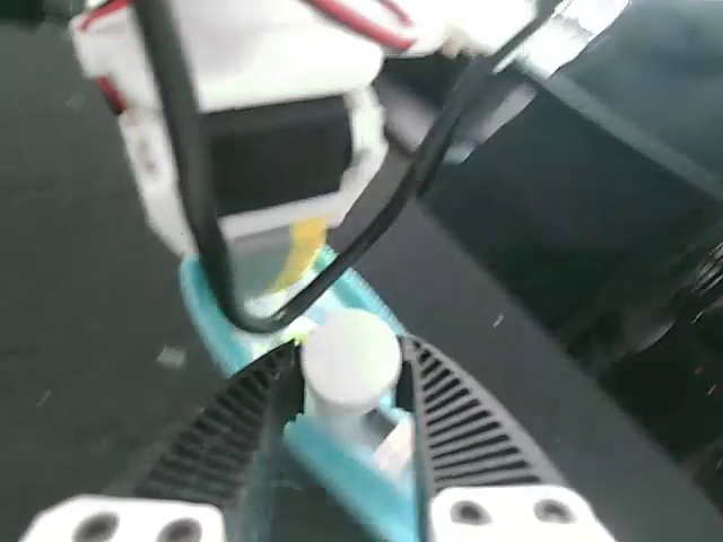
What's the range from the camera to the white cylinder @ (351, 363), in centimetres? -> ~12.6 cm.
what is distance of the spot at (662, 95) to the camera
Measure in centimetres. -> ~62.3 cm.
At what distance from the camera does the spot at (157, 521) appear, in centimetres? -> ~7.1 cm.
